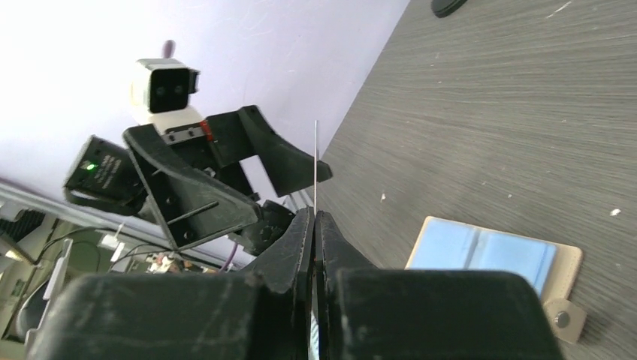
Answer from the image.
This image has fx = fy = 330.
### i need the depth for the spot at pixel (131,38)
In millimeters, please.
about 656 millimeters

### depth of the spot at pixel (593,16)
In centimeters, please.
about 29.7 centimeters

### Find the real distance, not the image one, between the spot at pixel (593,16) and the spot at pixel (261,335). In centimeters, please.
about 40.2 centimeters

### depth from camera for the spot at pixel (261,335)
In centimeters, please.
about 3.9 centimeters

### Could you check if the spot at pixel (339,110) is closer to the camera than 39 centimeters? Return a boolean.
false

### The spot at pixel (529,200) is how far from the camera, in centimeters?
about 27.3 centimeters

